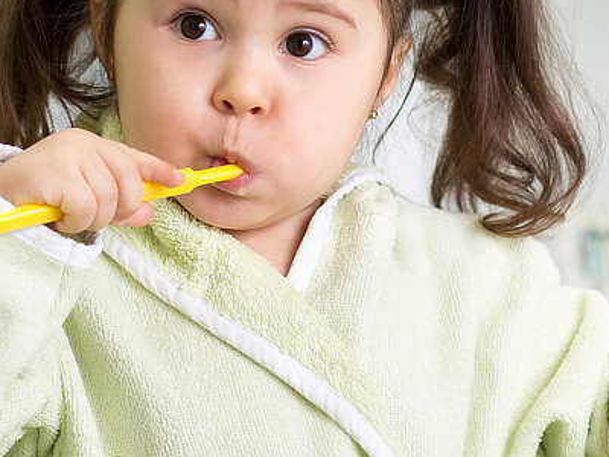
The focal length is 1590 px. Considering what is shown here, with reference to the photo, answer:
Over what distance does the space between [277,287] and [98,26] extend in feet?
0.58

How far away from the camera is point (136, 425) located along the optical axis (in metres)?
0.77

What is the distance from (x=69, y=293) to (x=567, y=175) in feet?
1.43

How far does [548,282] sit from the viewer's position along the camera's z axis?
2.91ft

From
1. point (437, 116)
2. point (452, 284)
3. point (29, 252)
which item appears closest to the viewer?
point (29, 252)

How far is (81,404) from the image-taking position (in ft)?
2.54

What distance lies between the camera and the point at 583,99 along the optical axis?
3.92ft

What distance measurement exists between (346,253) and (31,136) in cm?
19

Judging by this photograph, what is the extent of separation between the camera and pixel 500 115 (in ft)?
3.04

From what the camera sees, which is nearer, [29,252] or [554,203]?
[29,252]

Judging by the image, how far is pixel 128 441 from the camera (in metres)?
0.77

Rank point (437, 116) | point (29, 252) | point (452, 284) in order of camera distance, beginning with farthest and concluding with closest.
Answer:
point (437, 116)
point (452, 284)
point (29, 252)

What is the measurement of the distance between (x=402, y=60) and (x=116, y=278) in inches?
8.2

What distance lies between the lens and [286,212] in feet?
2.72

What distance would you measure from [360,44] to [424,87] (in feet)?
0.72

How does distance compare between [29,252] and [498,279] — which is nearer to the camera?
[29,252]

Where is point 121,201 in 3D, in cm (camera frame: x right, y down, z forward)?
(-8, -1, 70)

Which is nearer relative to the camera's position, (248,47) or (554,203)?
(248,47)

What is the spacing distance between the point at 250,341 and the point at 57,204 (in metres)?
0.14

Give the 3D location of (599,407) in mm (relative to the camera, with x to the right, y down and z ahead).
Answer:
(157, 95, 853)

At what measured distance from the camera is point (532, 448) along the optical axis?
832mm

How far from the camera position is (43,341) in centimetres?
71

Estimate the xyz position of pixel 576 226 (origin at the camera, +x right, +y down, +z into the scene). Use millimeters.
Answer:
(204, -2, 1200)
